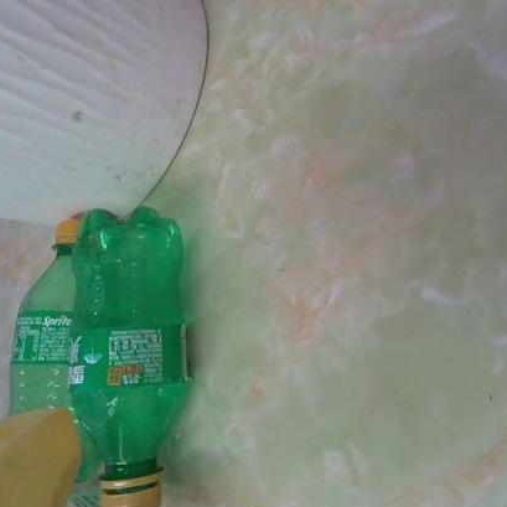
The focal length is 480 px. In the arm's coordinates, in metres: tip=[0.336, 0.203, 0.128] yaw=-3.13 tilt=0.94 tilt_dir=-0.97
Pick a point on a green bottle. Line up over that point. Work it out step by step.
Green bottle: pixel (129, 381)
Where the gripper would land: (503, 405)
Error right in the image ≈ -0.167 m
Error up in the image ≈ 0.013 m
Image right, in the arm's axes = (cos(yaw), sin(yaw)) = (cos(-3.13), sin(-3.13)) = (-1.000, -0.012)
Image up, in the arm's axes = (-sin(yaw), cos(yaw)) = (0.012, -1.000)
Move = error right * image right + error up * image up = -0.167 * (-1.000, -0.012) + 0.013 * (0.012, -1.000) = (0.167, -0.011) m
Goal = tip + move = (0.336, 0.203) + (0.167, -0.011) = (0.503, 0.192) m
Length of the move = sqrt(0.167^2 + (-0.011)^2) = 0.167 m
Already lined up (within 0.02 m)? 0.167 >= 0.02, so no
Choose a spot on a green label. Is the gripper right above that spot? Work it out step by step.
Green label: pixel (41, 342)
Where the gripper would land: (503, 405)
Error right in the image ≈ -0.239 m
Error up in the image ≈ 0.036 m
Image right, in the arm's axes = (cos(yaw), sin(yaw)) = (cos(-3.13), sin(-3.13)) = (-1.000, -0.012)
Image up, in the arm's axes = (-sin(yaw), cos(yaw)) = (0.012, -1.000)
Move = error right * image right + error up * image up = -0.239 * (-1.000, -0.012) + 0.036 * (0.012, -1.000) = (0.239, -0.033) m
Goal = tip + move = (0.336, 0.203) + (0.239, -0.033) = (0.575, 0.170) m
Length of the move = sqrt(0.239^2 + (-0.033)^2) = 0.241 m
Lined up (within 0.02 m)? 0.241 >= 0.02, so no
